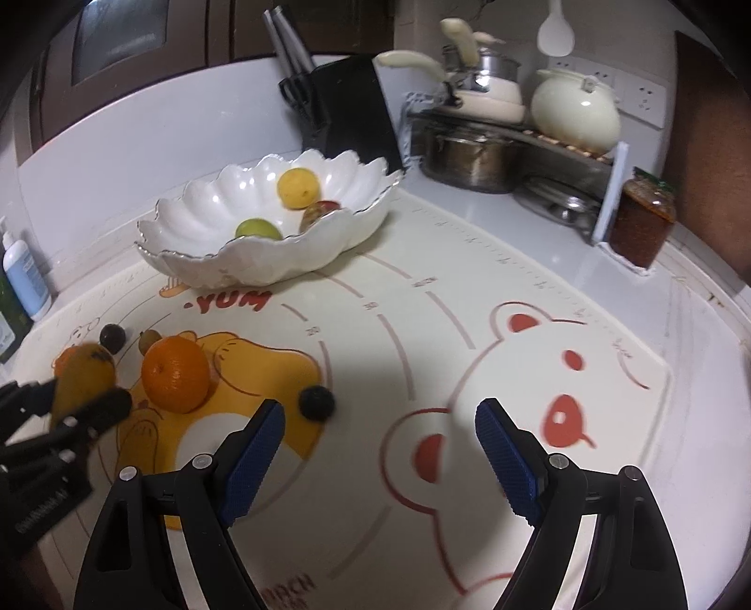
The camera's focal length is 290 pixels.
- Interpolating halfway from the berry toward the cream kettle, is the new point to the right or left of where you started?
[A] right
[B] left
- [A]
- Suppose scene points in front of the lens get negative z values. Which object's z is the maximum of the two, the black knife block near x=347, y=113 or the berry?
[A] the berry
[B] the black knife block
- [A]
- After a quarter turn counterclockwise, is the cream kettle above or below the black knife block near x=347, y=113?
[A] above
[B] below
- [A]
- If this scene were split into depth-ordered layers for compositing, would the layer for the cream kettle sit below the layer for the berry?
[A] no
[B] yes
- [B]
